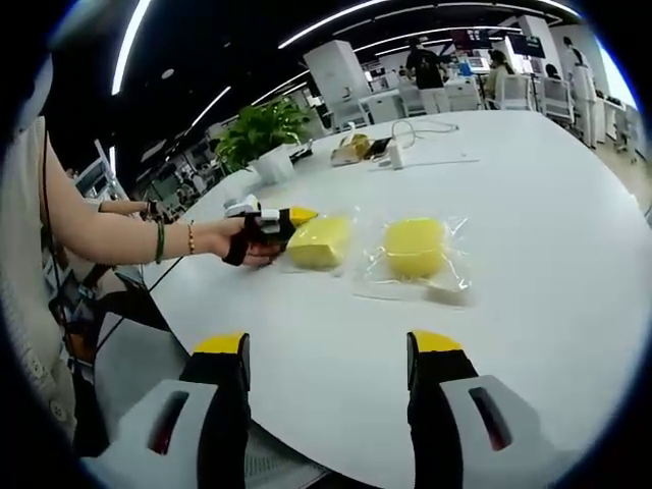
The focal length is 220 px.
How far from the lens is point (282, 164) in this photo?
78.4cm

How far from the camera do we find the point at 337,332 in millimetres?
237

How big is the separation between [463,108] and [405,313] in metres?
3.175

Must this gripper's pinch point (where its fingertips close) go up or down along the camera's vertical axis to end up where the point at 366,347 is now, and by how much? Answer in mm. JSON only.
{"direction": "down", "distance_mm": 59}

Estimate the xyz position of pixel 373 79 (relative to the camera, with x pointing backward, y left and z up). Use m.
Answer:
(-4.366, -1.205, 4.229)

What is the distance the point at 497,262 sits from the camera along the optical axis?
203mm

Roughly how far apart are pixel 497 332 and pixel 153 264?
4.359ft

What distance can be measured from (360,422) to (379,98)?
3.362 metres

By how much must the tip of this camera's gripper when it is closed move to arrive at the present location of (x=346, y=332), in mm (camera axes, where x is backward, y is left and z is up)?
(-105, -11, -50)

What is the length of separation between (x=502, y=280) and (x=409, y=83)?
10.764 feet

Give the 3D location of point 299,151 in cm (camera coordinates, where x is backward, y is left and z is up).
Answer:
(-103.0, 14.5, 46.4)

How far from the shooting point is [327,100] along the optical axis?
4.561m

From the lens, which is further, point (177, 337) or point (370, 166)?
point (370, 166)

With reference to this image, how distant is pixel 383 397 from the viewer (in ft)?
0.516

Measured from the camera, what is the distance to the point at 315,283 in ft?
1.035

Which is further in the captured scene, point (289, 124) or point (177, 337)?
point (289, 124)

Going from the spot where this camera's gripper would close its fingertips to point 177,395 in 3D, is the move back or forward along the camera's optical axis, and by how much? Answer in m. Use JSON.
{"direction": "back", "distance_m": 0.080}

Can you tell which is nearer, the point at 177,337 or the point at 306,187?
the point at 177,337

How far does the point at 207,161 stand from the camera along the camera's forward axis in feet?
15.776

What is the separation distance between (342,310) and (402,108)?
3300mm

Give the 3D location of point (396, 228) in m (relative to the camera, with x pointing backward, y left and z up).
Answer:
(-0.272, -0.091, 0.017)

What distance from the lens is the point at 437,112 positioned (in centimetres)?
216.1

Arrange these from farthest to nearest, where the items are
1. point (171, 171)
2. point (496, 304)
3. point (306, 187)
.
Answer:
1. point (171, 171)
2. point (306, 187)
3. point (496, 304)

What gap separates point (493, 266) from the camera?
202 millimetres

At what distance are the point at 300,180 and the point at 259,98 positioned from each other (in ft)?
17.227

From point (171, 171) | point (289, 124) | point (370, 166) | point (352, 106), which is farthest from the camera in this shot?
point (171, 171)

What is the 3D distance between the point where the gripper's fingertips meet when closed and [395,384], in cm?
10.3
